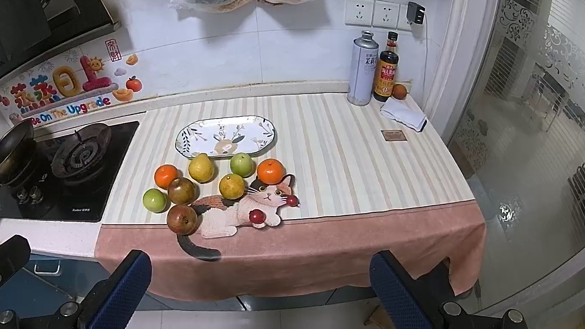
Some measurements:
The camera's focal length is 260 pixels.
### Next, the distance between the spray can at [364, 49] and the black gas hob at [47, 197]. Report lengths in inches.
Around 43in.

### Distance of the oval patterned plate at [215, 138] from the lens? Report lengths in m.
Depth: 0.74m.

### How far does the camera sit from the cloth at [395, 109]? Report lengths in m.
Roughly 0.75m from the viewpoint.

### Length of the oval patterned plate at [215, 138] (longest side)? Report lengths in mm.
It's about 283mm long.

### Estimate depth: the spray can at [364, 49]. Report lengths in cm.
Close to 65cm.

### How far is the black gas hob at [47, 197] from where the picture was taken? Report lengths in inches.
I'd estimate 26in.

